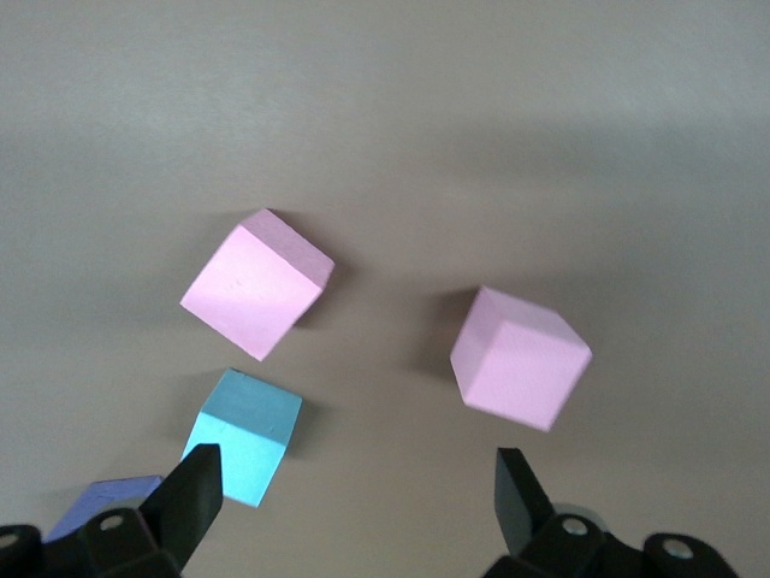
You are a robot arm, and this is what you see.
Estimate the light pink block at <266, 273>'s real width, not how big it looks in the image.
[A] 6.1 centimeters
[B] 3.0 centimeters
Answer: [A]
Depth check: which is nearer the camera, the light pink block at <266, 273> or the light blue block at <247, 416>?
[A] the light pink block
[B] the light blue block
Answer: [A]
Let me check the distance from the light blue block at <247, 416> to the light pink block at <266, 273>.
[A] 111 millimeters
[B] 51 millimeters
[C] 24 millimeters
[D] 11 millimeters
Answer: [A]
